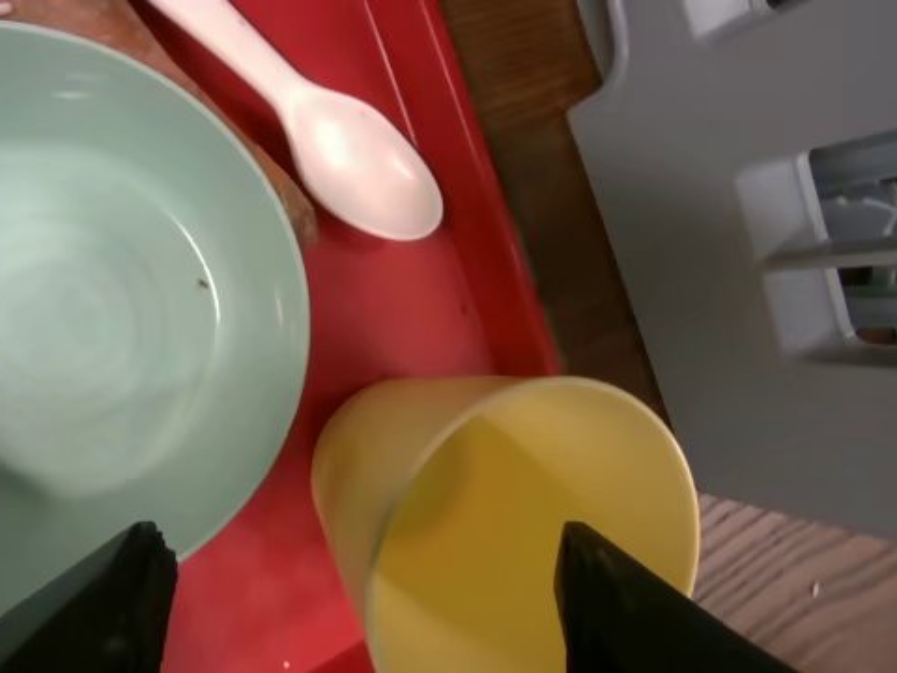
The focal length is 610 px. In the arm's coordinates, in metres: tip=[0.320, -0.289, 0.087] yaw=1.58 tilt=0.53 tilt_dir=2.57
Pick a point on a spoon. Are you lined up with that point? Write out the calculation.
Spoon: at (361, 169)
Spot straight below the gripper: (267, 442)
Gap right in the picture ≈ 0.025 m
Gap up in the picture ≈ 0.082 m
Picture right, in the arm's axes = (cos(yaw), sin(yaw)) = (cos(1.58), sin(1.58)) = (-0.009, 1.000)
Picture up, in the arm's axes = (-sin(yaw), cos(yaw)) = (-1.000, -0.009)
Move = gap right × picture right + gap up × picture up = 0.025 × (-0.009, 1.000) + 0.082 × (-1.000, -0.009) = (-0.082, 0.024) m
Target = tip + move = (0.320, -0.289) + (-0.082, 0.024) = (0.238, -0.265) m
Distance to move = √((-0.082)² + 0.024²) = 0.085 m
Lined up (within 0.02 m)? 0.085 ≥ 0.02, so no
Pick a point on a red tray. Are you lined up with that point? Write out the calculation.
Red tray: at (425, 307)
Spot straight below the gripper: (267, 442)
Gap right in the picture ≈ 0.051 m
Gap up in the picture ≈ 0.043 m
Picture right, in the arm's axes = (cos(yaw), sin(yaw)) = (cos(1.58), sin(1.58)) = (-0.009, 1.000)
Picture up, in the arm's axes = (-sin(yaw), cos(yaw)) = (-1.000, -0.009)
Move = gap right × picture right + gap up × picture up = 0.051 × (-0.009, 1.000) + 0.043 × (-1.000, -0.009) = (-0.043, 0.051) m
Target = tip + move = (0.320, -0.289) + (-0.043, 0.051) = (0.277, -0.238) m
Distance to move = √((-0.043)² + 0.051²) = 0.067 m
Lined up (within 0.02 m)? 0.067 ≥ 0.02, so no
